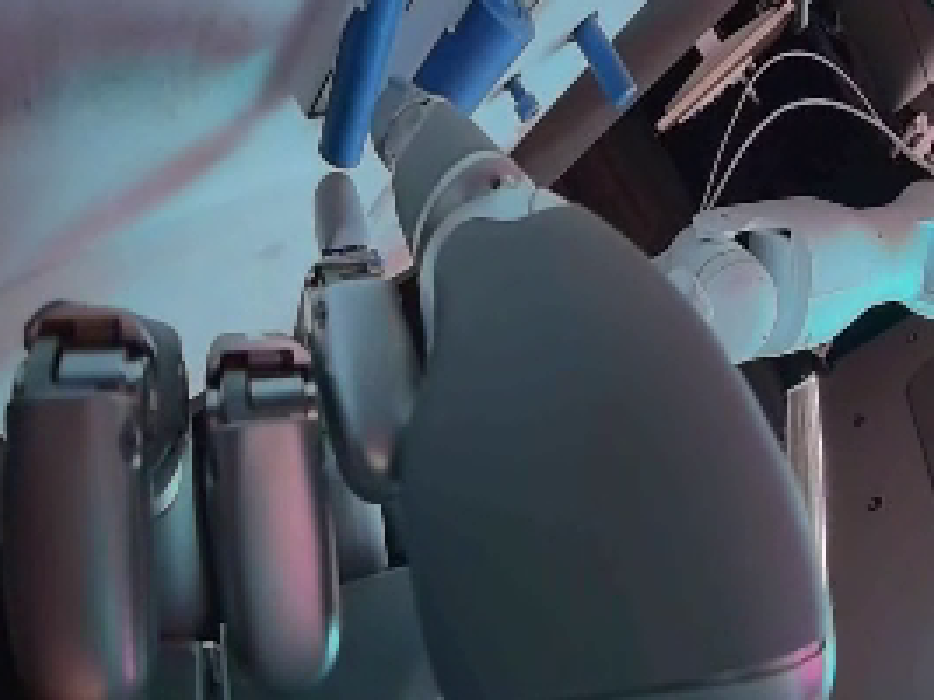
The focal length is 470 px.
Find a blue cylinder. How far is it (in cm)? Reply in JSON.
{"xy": [473, 43], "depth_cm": 14.2}
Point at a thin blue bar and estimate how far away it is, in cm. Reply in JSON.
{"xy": [369, 68], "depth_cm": 12.3}
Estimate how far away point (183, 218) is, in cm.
15.4
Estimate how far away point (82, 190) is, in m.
0.106
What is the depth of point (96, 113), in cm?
9.2
